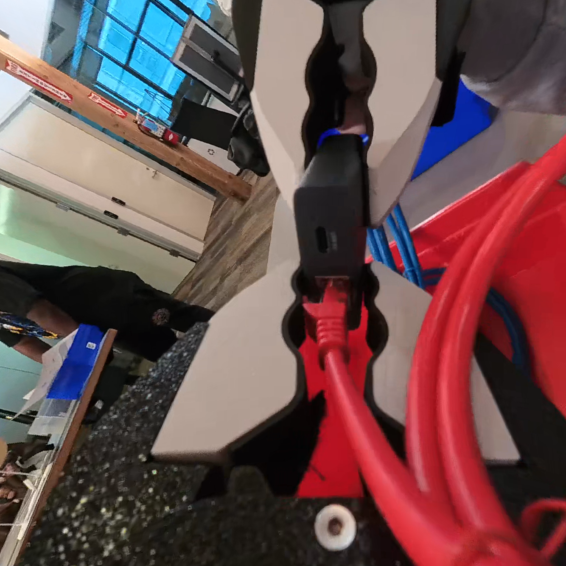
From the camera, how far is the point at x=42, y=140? 445.2 cm
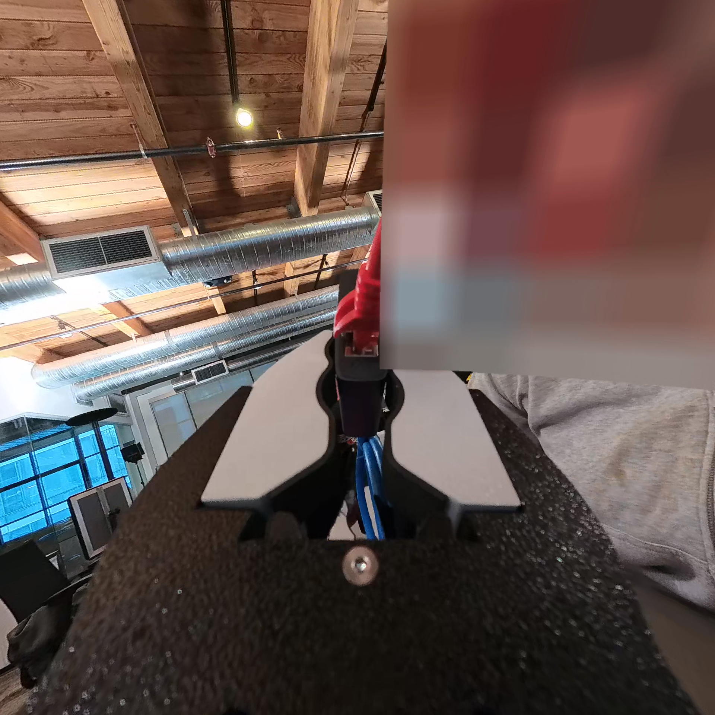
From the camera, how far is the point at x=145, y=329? 481.8 cm
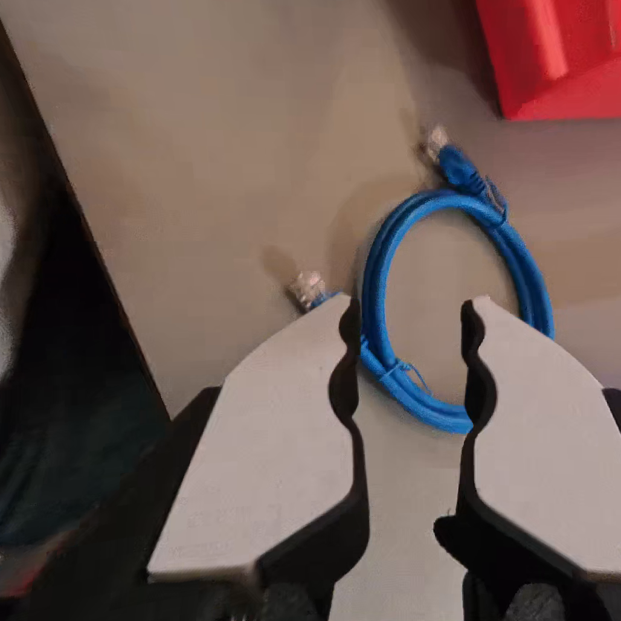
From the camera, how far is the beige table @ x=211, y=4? 21.5 cm
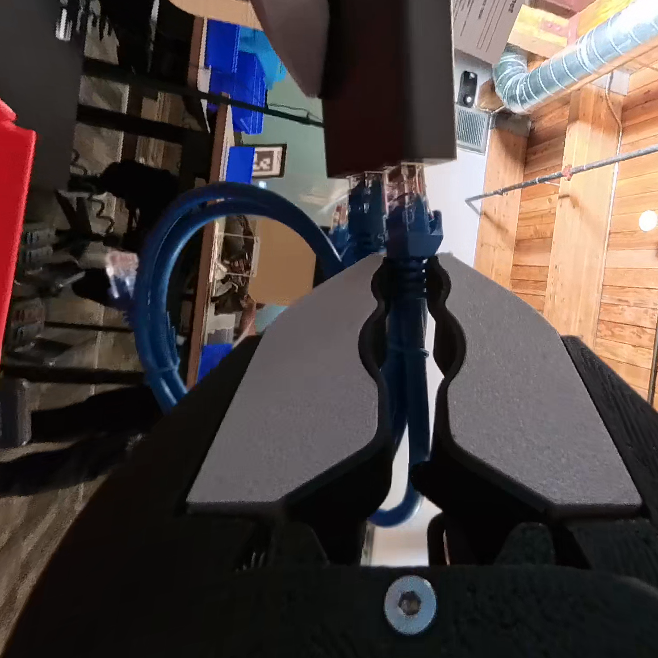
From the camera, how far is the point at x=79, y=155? 289.4 cm
